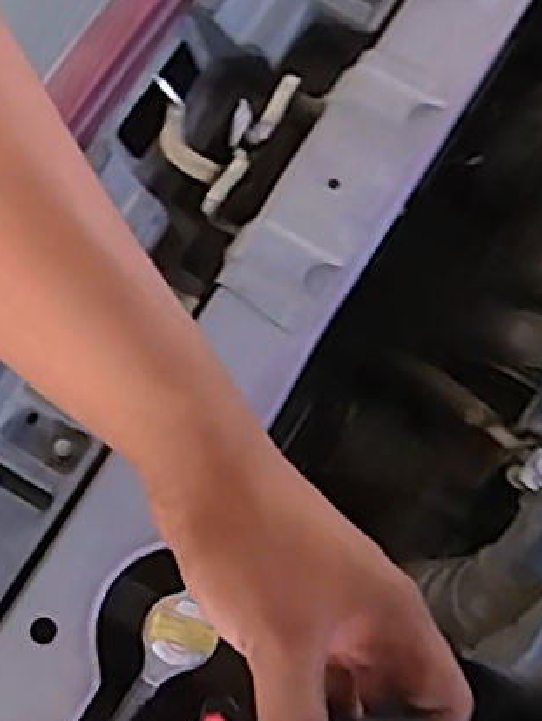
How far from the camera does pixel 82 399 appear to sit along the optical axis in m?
0.33

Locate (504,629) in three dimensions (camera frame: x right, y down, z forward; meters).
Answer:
(0.124, 0.144, 0.516)

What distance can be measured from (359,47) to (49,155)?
40.9 centimetres

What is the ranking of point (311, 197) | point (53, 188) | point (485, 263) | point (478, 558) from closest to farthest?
point (53, 188) < point (478, 558) < point (311, 197) < point (485, 263)

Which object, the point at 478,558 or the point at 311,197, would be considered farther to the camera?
the point at 311,197

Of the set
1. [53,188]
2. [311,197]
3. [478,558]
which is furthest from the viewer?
[311,197]

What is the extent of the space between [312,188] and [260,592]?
367 millimetres

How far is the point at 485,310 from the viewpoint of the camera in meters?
0.72

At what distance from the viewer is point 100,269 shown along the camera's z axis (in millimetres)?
316

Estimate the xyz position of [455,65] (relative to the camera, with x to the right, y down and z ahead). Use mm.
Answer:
(116, -186, 659)

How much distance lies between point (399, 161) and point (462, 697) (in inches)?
15.23

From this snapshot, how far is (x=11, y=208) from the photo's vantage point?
1.013 ft

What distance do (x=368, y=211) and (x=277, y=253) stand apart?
0.07 metres

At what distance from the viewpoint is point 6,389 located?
58.2 cm

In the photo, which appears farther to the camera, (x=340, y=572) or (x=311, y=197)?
(x=311, y=197)

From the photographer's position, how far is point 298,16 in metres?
0.68

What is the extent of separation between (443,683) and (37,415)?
1.114 ft

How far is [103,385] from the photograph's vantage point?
32.1cm

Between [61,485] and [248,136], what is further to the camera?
[248,136]

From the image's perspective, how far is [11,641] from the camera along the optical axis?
1.766 feet

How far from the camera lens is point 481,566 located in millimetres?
531

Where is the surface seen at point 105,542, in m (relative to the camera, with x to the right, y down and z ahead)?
(-0.098, 0.108, 0.560)

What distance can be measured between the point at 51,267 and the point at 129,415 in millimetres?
55
